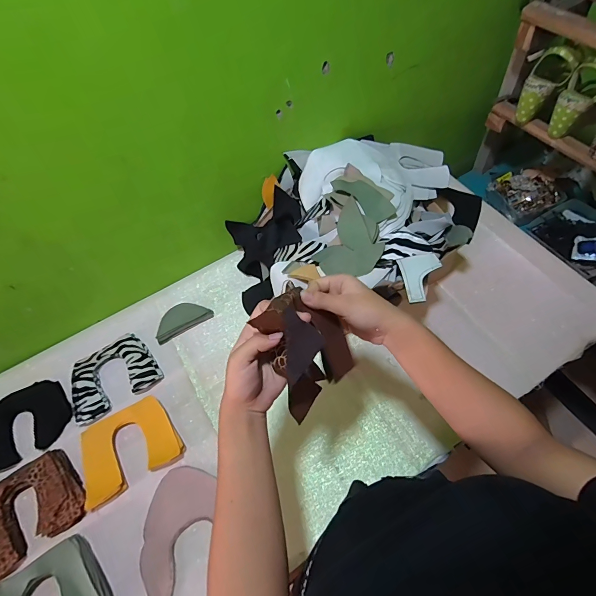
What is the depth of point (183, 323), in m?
0.70
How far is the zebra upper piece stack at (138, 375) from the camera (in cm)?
64.6
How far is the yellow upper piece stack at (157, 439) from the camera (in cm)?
57.5
